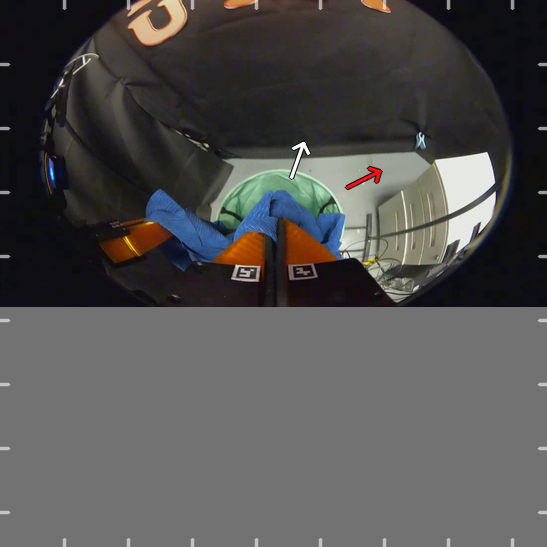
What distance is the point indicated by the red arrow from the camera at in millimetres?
Its depth is about 970 millimetres.
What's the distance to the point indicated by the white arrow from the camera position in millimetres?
1006 millimetres.
